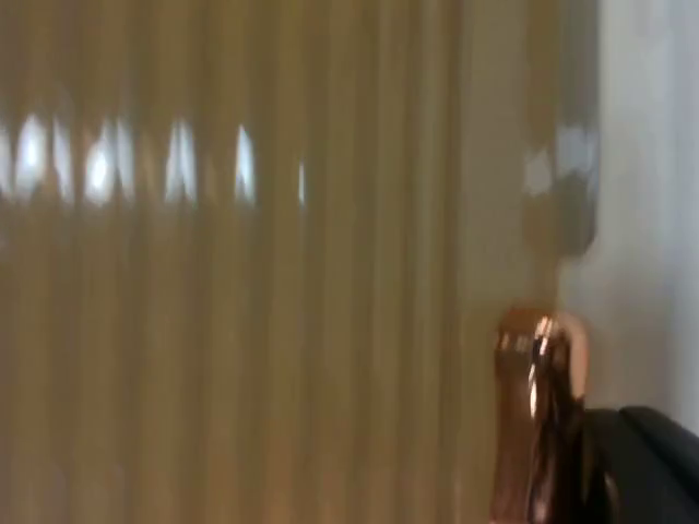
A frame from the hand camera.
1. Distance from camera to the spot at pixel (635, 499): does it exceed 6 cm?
Yes.
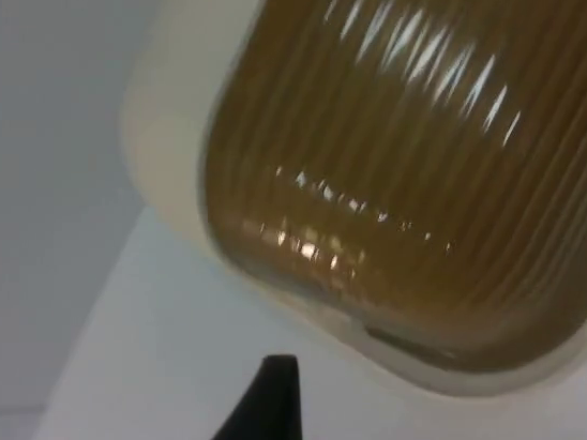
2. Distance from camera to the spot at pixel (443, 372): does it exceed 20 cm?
Yes.
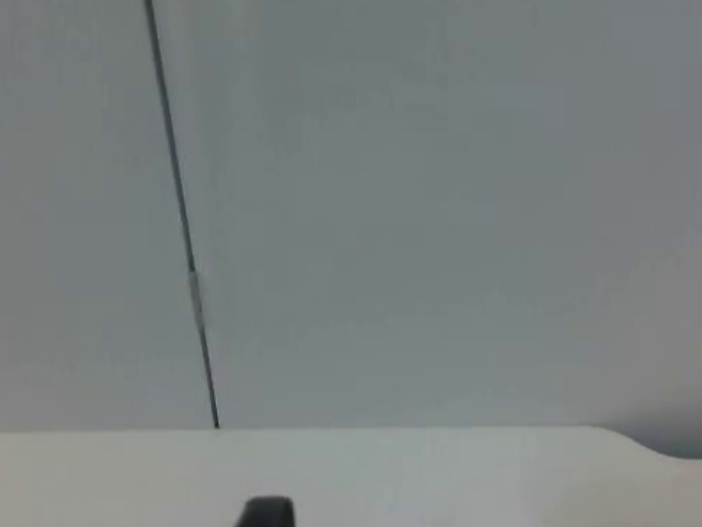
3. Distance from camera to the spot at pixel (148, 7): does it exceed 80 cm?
No.
